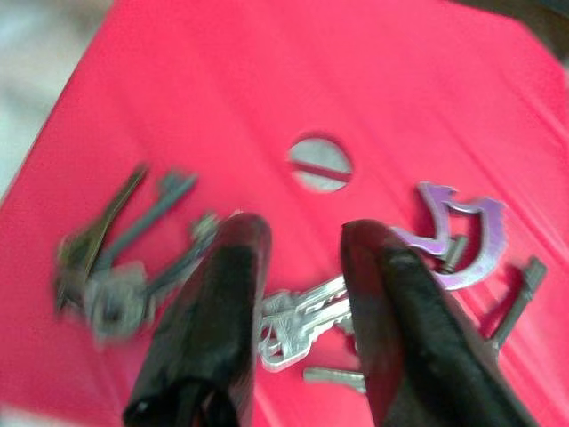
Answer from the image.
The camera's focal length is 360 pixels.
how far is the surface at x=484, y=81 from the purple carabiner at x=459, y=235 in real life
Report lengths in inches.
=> approximately 3.8in
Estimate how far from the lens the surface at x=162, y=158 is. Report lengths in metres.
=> approximately 0.163m
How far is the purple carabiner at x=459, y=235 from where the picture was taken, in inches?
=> approximately 6.3in
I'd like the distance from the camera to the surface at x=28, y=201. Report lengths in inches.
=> approximately 5.9in
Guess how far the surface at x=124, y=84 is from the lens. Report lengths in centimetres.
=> approximately 17.3cm
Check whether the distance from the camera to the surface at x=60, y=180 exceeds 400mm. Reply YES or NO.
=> NO
